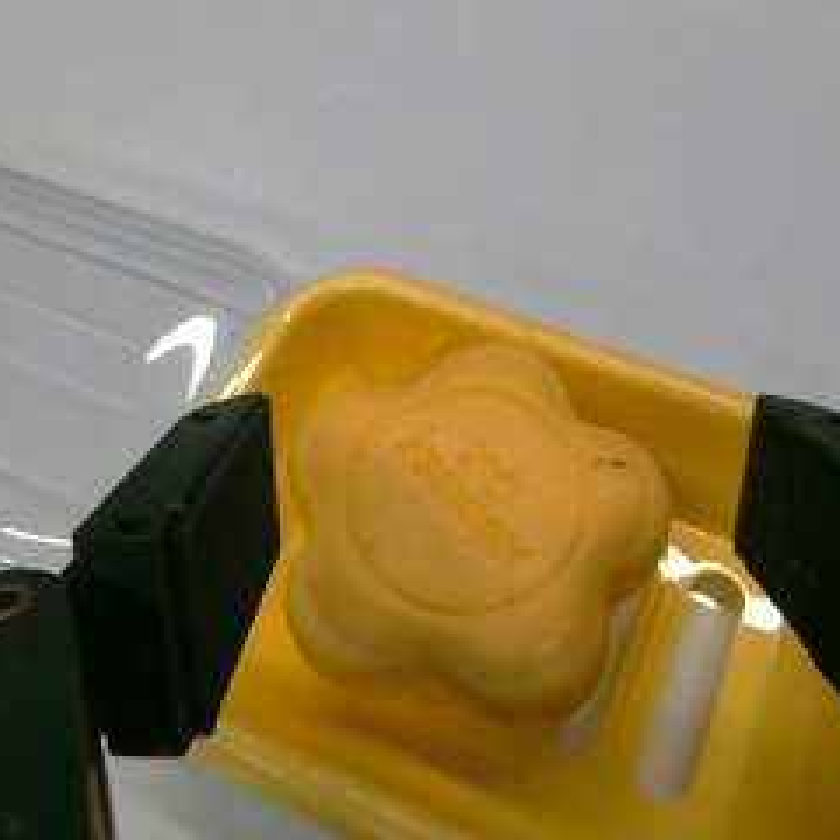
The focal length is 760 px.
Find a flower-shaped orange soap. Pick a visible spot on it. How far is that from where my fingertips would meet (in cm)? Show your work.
Where the fingertips would meet: at (503, 463), depth ≈ 11.2 cm
Flower-shaped orange soap: at (474, 526), depth ≈ 11.5 cm
Ahead = object depth - fingertip depth = 11.5 - 11.2 = 0.3 cm
Right of the fingertips ≈ -0.4 cm
Down from the fingertips ≈ 1.0 cm
Total distance = √(ahead² + right² + down²) = √(0.3² + (-0.4)² + 1.0²) = 1.1 cm
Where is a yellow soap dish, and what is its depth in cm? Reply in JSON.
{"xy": [404, 323], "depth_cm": 15.3}
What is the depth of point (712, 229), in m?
0.201
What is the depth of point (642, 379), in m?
0.138
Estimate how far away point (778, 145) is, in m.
0.215
